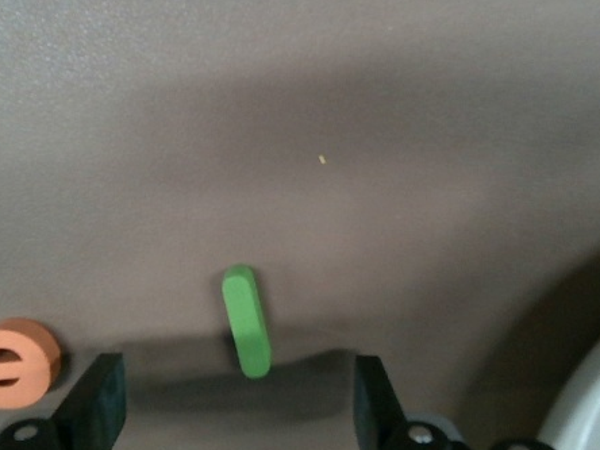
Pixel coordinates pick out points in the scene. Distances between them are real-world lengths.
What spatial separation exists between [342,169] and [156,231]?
0.055 meters

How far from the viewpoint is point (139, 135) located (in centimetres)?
13.9

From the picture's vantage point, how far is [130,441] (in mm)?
167

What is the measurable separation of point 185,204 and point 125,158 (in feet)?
0.068

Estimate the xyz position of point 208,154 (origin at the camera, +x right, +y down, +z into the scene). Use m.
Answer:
(-0.025, -0.019, 0.142)

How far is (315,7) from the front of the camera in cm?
13.2

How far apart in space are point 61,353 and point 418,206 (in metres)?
0.114

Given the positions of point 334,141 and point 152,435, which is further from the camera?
point 152,435

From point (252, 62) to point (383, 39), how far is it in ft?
0.115

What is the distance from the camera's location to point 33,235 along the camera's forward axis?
0.146 meters

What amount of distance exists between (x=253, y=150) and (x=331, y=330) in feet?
0.192

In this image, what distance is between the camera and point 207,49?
134 mm

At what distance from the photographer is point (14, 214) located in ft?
0.472

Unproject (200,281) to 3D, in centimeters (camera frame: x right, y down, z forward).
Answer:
(-2.9, 1.6, 15.2)

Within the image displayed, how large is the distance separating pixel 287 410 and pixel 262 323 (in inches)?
1.27

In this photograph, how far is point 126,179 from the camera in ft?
0.468

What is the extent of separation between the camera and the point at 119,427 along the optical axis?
152 millimetres

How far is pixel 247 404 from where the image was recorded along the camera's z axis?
165 mm

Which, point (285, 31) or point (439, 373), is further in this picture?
point (439, 373)

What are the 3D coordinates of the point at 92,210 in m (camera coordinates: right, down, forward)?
(-0.058, -0.004, 0.145)

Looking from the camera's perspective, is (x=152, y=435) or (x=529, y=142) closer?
(x=529, y=142)
